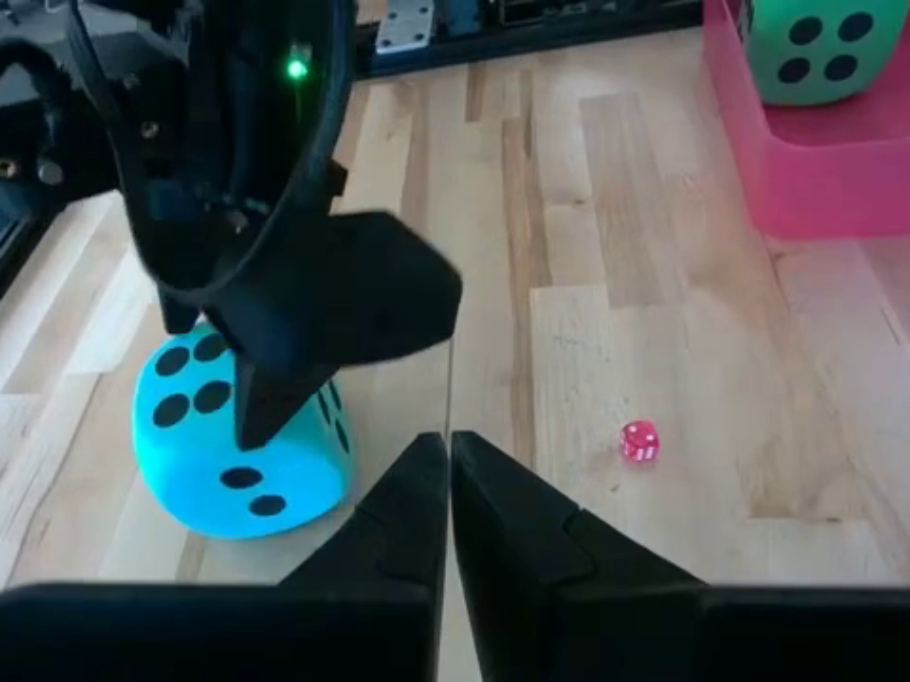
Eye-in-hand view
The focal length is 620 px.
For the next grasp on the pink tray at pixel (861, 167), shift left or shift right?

Right

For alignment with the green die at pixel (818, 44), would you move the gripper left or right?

Right

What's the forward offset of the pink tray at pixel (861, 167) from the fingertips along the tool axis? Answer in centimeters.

21.3 centimeters

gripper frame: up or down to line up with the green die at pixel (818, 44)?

Up

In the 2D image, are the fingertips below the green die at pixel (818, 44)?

Yes

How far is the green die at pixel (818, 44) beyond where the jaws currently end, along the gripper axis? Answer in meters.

0.321 meters

